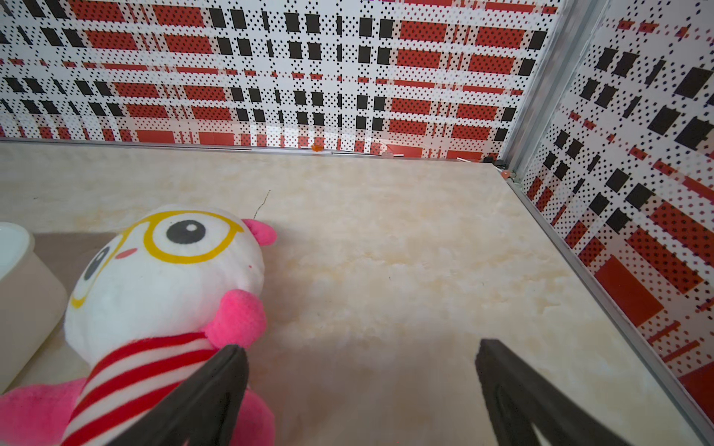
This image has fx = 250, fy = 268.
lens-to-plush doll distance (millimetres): 139
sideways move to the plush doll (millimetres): left 109
